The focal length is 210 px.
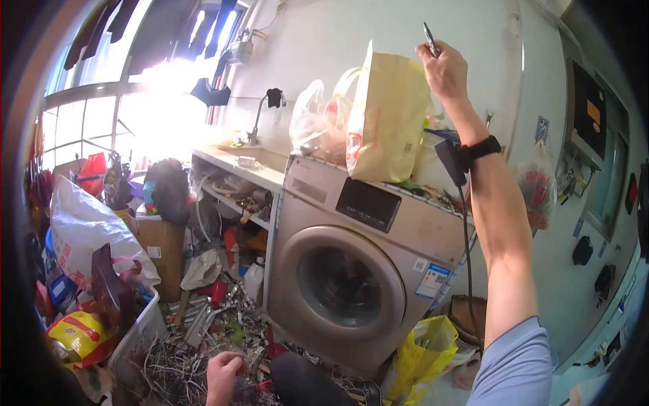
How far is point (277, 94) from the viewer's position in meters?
1.180

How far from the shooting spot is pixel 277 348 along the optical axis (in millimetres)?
798

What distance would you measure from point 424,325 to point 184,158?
5.760 feet

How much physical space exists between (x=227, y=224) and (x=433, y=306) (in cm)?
124.0

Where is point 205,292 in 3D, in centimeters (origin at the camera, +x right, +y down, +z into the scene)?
(-75.7, 46.8, 94.2)

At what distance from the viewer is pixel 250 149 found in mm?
1322

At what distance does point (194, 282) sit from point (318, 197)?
92.3cm

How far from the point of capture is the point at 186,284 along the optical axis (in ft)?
2.894

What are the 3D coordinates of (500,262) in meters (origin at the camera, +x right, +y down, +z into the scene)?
(0.223, 0.073, 0.215)

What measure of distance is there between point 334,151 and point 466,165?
48.3 cm

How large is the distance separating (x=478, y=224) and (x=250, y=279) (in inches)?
39.84

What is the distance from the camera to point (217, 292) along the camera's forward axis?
2.848ft

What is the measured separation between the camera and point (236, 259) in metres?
1.243

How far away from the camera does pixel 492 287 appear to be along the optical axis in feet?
0.678

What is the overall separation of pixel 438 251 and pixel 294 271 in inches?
19.68

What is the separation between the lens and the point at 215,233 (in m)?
1.353

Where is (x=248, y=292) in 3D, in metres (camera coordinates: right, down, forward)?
(-0.481, 0.441, 0.982)

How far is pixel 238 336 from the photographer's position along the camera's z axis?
2.621 feet
